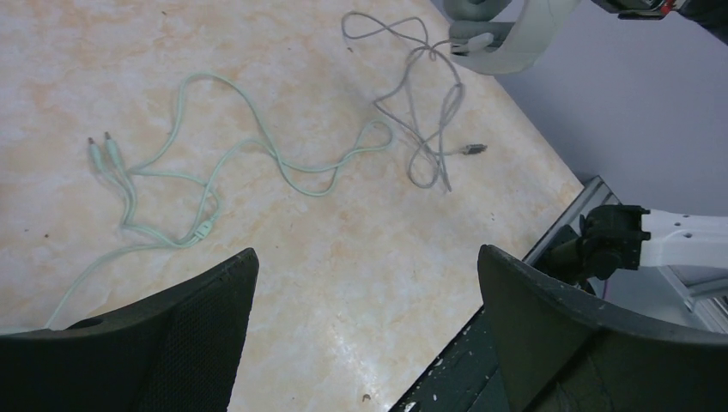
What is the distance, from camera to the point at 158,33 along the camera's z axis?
18.84 inches

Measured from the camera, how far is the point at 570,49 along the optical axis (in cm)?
73.2

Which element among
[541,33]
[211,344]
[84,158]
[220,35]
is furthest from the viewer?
[220,35]

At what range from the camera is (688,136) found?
666mm

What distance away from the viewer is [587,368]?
0.242 ft

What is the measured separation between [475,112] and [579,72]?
0.240 meters

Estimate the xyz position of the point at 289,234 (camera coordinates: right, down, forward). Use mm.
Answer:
(-95, 34, 439)

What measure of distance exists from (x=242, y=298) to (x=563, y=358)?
0.098 metres

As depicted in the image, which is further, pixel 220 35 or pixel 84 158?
pixel 220 35

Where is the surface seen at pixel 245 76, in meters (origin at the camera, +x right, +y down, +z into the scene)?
(-0.173, -0.178, 0.510)

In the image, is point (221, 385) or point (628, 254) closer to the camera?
point (221, 385)

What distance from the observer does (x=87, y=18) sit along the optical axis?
44.5 centimetres

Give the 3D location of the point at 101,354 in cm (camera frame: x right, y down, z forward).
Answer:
(-4.5, 2.5, 6.2)

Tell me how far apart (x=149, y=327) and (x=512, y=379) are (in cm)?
9.8

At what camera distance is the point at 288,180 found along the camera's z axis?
0.467m

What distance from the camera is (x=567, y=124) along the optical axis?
79.7cm

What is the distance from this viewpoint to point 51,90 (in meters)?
0.391

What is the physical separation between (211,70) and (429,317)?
1.416 ft

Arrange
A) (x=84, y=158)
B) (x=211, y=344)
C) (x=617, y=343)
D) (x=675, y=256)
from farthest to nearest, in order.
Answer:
(x=675, y=256)
(x=84, y=158)
(x=211, y=344)
(x=617, y=343)

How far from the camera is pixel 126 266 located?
0.352 m

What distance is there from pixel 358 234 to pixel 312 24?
37.5cm

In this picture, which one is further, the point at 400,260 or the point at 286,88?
the point at 286,88

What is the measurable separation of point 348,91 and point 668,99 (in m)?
0.578
